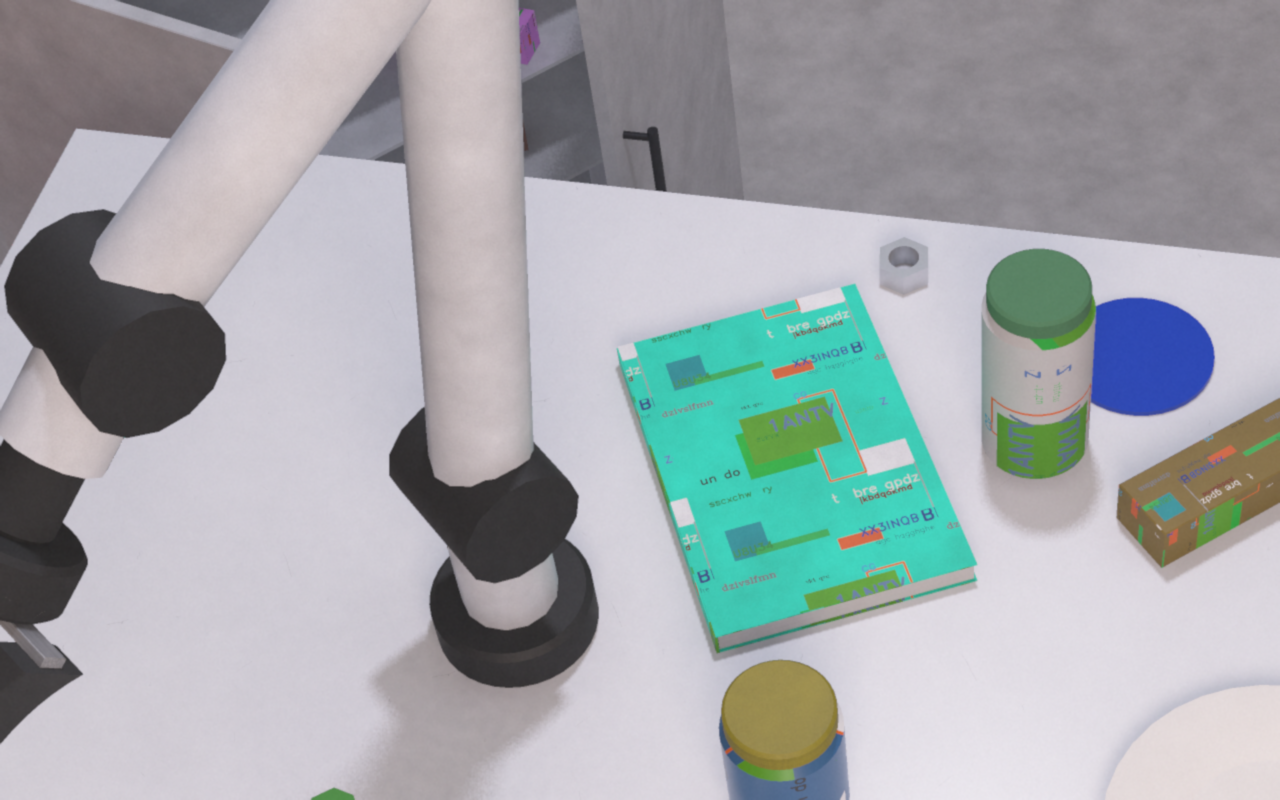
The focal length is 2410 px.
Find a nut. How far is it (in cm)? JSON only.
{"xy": [900, 256], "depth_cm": 162.1}
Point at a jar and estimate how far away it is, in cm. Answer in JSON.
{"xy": [1037, 363], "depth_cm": 140.8}
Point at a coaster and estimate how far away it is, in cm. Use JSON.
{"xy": [1148, 357], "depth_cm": 154.7}
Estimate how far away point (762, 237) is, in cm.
165.5
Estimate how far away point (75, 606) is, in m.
1.52
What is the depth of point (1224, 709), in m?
1.37
